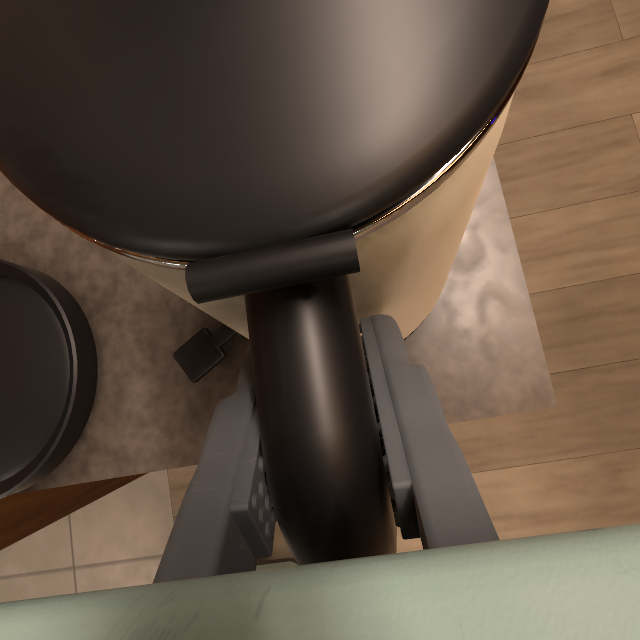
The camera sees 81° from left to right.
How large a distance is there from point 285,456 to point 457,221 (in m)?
0.073

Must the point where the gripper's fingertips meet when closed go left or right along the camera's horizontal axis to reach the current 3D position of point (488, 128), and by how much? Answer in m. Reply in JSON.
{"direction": "right", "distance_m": 0.027}

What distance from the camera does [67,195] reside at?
0.211ft

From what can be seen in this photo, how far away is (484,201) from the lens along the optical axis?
258 millimetres

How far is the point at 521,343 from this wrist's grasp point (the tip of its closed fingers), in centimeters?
17.3

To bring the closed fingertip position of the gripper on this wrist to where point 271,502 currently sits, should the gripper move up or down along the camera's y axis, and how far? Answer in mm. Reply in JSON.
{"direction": "down", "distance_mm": 37}

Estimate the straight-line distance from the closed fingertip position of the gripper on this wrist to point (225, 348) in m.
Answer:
0.154

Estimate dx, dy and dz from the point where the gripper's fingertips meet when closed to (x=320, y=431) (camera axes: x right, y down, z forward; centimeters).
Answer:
(-0.1, 1.9, -7.0)

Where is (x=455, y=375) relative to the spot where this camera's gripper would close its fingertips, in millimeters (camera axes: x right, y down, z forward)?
(89, 37, 114)

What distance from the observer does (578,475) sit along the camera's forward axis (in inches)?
40.22

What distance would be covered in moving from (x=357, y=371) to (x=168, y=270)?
0.143ft

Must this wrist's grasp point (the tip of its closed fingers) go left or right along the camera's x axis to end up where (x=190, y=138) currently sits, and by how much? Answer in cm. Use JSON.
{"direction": "left", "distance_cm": 2.2}

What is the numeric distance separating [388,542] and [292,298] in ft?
0.171

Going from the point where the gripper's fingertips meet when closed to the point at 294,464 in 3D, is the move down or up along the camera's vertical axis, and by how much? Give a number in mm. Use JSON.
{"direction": "down", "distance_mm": 25}

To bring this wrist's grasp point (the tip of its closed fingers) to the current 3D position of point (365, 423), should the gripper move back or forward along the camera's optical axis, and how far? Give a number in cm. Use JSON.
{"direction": "back", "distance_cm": 6.5}

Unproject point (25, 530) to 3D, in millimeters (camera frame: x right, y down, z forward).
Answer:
(-371, 265, 467)

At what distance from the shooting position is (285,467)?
0.067m

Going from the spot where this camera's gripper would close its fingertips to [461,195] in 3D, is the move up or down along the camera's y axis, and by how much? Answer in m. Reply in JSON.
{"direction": "up", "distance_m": 0.028}

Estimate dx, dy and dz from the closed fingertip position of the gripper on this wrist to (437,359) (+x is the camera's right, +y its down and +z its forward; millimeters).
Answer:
(78, 27, 116)

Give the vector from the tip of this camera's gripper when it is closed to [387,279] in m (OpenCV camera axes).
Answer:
(0.016, -0.011, -0.039)
